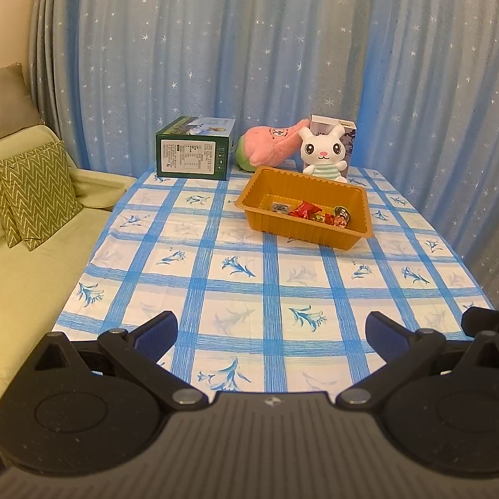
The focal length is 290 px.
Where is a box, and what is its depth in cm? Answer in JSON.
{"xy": [193, 147], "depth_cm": 72.1}
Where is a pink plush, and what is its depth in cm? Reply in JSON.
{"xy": [263, 145], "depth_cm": 79.3}
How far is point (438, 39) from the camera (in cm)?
68.6
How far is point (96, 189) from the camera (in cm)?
116.4
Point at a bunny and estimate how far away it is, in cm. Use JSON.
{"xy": [323, 152], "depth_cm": 73.6}
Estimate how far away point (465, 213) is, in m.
1.047
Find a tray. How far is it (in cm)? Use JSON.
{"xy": [270, 185], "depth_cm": 71.5}
